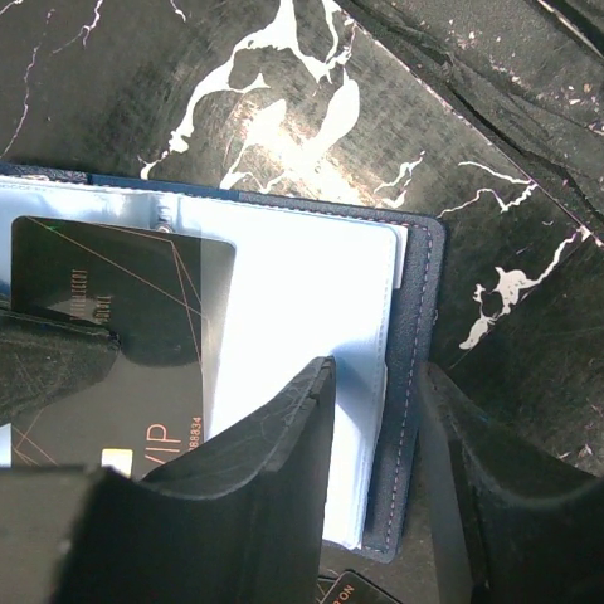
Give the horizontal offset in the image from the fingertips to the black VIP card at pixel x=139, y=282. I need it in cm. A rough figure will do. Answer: 7 centimeters to the left.
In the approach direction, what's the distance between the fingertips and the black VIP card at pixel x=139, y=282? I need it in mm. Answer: 21 millimeters.
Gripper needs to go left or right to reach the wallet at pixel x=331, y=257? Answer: Left.
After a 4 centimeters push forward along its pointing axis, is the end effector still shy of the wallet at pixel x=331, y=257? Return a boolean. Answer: False
